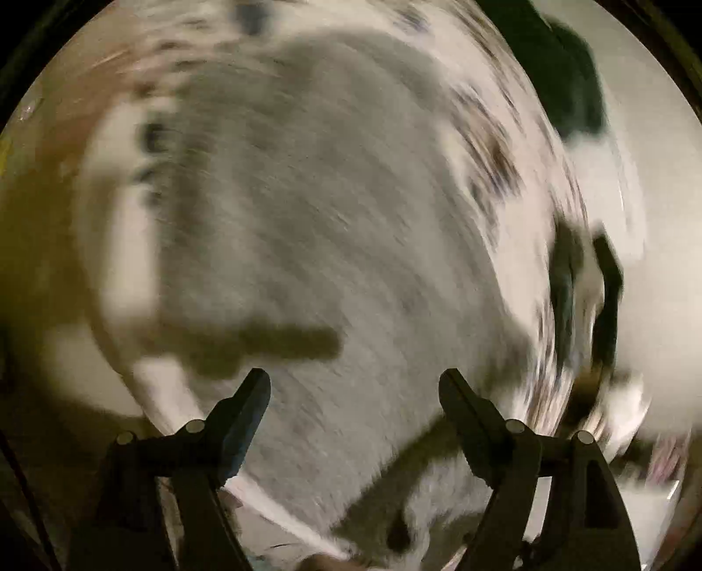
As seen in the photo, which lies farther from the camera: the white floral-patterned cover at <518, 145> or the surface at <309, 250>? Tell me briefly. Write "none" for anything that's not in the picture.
My answer is the white floral-patterned cover at <518, 145>.

